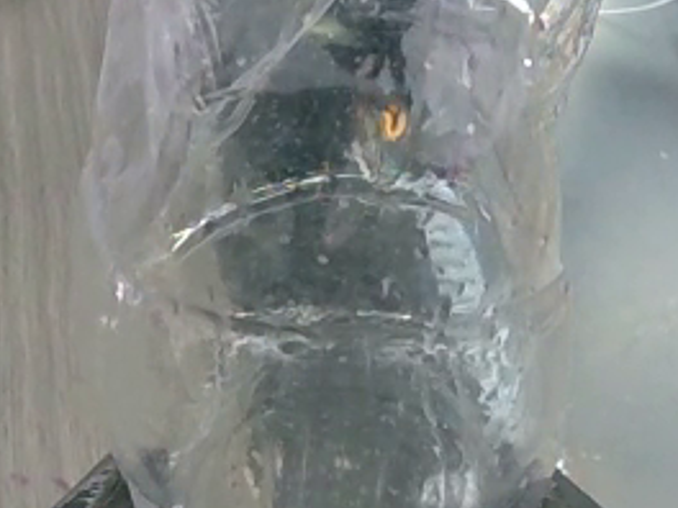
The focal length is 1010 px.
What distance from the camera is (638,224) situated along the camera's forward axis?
52.9 cm

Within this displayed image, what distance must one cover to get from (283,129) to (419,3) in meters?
0.019

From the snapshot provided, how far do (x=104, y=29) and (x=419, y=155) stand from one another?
479mm

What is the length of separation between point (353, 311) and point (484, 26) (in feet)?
0.109

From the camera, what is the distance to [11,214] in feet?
1.468

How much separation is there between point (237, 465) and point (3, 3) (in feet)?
1.636

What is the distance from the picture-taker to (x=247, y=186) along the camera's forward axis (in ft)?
0.354

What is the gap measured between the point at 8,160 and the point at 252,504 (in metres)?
0.391

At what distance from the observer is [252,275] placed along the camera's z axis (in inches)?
4.23

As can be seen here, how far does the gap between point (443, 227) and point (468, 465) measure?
0.028 metres

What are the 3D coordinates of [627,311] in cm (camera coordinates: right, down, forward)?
(13.9, 2.8, 48.1)

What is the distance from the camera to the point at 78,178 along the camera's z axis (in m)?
0.472

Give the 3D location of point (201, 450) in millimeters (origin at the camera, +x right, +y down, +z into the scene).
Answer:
(-15, 22, 111)

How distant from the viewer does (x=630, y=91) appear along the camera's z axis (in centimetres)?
62.0

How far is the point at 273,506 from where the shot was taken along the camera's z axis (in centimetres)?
11.2

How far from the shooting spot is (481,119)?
0.366 feet

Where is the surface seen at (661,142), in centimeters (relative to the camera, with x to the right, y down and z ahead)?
(18.6, -6.4, 58.6)

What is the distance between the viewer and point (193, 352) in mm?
108
